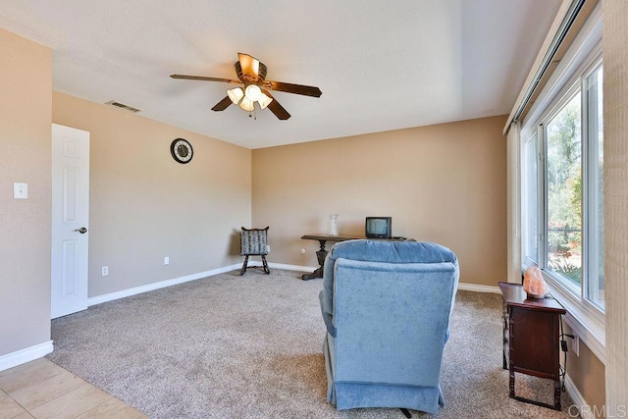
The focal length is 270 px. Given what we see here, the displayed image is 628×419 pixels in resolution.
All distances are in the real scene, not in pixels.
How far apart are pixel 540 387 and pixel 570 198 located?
4.49 feet

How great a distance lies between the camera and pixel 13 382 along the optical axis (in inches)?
72.1

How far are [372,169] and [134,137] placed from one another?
11.8 feet

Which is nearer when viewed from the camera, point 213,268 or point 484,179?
point 484,179

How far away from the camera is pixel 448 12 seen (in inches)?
71.6

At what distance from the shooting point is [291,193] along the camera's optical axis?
5.38 metres

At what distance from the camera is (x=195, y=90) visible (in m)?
3.01

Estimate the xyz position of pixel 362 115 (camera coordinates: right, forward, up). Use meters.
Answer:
(0.67, 3.77, 1.30)

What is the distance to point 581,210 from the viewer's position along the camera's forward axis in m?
1.80

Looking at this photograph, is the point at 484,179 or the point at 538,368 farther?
the point at 484,179

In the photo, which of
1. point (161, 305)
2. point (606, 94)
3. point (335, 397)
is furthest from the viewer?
point (161, 305)

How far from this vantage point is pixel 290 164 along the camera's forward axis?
5.39 meters

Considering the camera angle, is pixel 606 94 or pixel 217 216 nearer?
pixel 606 94

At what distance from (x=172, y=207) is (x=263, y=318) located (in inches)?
97.9

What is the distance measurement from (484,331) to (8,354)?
3.90 metres

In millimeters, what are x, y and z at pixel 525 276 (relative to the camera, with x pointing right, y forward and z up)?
(1406, 1809, -444)

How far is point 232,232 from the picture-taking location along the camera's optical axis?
17.6 ft

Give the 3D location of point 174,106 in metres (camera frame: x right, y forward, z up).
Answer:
(-1.77, 3.45, 1.31)

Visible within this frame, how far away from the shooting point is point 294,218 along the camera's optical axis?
535cm

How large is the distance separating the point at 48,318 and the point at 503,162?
5.22m

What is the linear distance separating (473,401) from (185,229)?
4283 millimetres

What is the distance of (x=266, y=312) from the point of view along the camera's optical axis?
3078 mm

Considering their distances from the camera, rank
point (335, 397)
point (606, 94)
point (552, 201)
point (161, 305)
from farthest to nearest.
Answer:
point (161, 305) > point (552, 201) > point (335, 397) > point (606, 94)
